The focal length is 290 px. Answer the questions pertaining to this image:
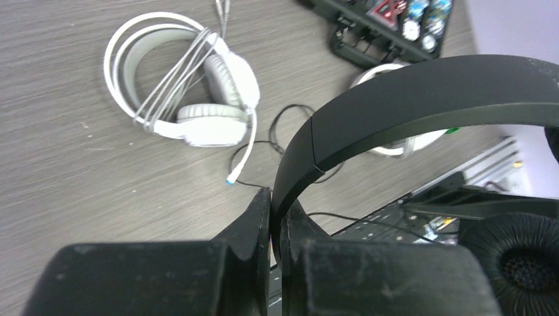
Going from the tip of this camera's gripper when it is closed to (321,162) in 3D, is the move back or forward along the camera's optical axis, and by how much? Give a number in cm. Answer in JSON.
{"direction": "back", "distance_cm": 6.5}

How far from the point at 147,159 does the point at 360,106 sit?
0.43 m

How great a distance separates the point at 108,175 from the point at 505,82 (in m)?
0.48

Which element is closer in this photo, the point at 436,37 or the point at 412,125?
the point at 412,125

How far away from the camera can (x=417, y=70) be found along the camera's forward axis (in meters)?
0.08

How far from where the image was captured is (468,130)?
0.70 metres

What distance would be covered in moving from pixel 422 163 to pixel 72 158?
669 mm

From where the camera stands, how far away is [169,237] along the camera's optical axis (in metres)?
0.46

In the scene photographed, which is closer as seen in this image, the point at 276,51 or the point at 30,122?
the point at 30,122

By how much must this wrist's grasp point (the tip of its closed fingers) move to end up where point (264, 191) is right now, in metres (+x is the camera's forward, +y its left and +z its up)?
(-0.016, 0.005, 0.003)

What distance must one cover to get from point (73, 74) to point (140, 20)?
12.5cm

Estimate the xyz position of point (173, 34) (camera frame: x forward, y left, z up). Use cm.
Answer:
(42.1, 15.8, 18.6)

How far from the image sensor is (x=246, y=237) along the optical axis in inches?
3.21

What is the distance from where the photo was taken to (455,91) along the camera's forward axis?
0.238 ft

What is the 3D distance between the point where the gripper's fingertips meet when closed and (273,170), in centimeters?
36.9

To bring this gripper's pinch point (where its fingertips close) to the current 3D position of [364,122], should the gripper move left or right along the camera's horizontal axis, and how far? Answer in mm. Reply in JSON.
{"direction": "right", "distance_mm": 26}

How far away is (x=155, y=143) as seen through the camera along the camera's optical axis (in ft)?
1.47

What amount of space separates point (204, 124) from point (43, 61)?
249mm

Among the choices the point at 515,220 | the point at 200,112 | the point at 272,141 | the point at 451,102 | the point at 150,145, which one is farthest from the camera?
the point at 272,141

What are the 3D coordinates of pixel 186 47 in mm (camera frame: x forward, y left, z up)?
(463, 152, 184)

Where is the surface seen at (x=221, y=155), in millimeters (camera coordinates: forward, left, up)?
(486, 98, 7)

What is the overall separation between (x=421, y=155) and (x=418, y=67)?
62.7cm

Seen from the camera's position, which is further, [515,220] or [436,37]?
[436,37]

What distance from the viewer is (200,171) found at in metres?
0.47

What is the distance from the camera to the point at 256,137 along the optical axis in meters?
0.51

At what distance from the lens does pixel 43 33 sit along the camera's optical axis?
39.6 centimetres

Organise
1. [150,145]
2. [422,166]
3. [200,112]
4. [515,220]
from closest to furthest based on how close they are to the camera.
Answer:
[515,220] < [200,112] < [150,145] < [422,166]
